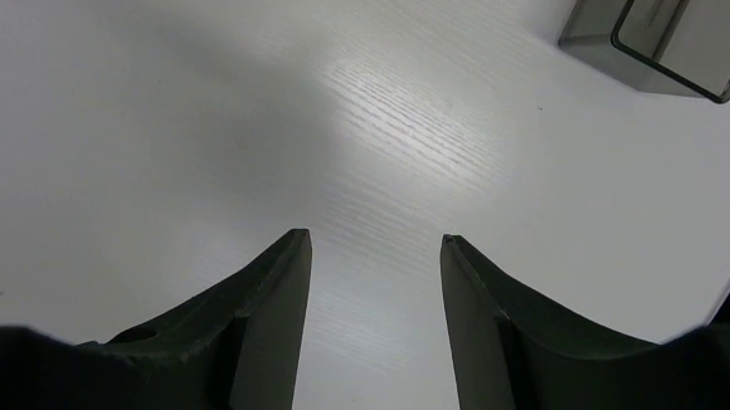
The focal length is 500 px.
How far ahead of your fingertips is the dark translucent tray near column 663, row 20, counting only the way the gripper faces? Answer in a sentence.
The approach depth from the fingertips to the dark translucent tray near column 663, row 20 is about 19.9 cm.
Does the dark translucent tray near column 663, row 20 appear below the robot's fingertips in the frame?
No.
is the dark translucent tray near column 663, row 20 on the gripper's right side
Yes
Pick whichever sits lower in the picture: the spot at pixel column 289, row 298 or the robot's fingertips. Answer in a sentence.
The spot at pixel column 289, row 298 is lower in the picture.
